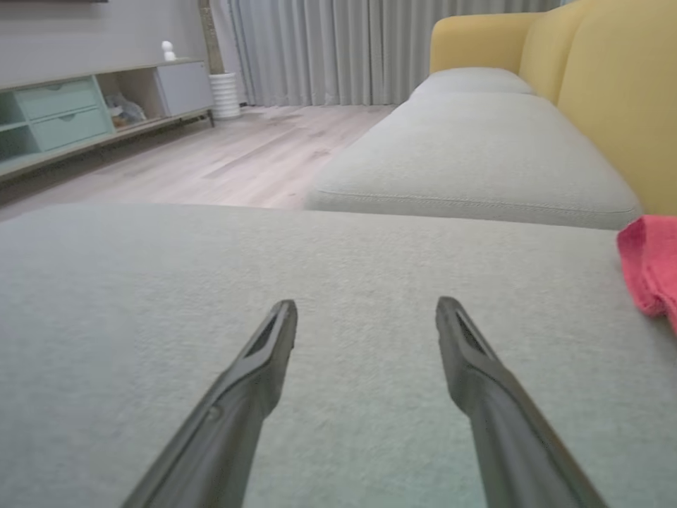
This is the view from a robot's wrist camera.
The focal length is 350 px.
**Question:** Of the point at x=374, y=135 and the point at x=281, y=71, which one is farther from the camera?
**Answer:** The point at x=281, y=71

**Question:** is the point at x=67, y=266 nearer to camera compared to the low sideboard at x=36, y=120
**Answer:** Yes

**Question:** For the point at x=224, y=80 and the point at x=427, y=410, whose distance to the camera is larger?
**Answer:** The point at x=224, y=80

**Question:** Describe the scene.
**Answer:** A gripper with two dark grey fingers is held over the light grey seat of a sofa with a yellow back, and a piece of red-pink cloth lies at the right edge. Behind it is a room with a pale wood floor, a low cabinet along the left wall and grey curtains at the back.

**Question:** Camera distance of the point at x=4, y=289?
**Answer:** 0.31 metres

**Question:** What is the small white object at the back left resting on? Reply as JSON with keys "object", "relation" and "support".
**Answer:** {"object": "small white object", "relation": "on", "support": "low cabinet"}

